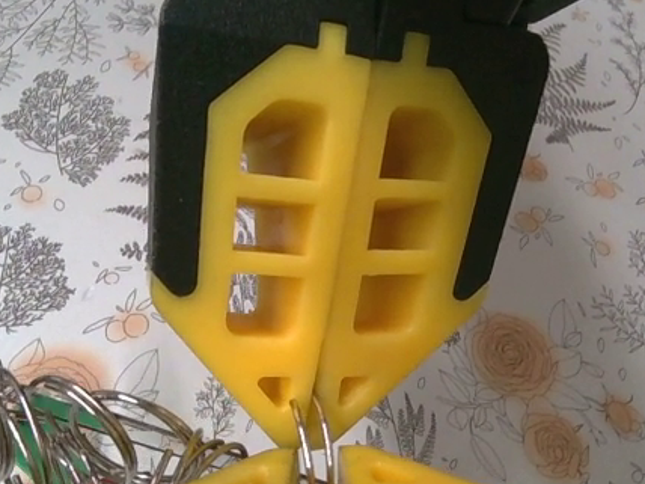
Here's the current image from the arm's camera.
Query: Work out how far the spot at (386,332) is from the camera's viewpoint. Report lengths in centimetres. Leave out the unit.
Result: 9.2
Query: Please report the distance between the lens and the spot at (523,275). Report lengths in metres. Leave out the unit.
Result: 0.292
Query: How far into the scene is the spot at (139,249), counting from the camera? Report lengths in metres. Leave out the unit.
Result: 0.259
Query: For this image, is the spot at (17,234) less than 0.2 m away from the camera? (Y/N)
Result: N
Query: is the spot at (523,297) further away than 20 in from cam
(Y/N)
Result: N
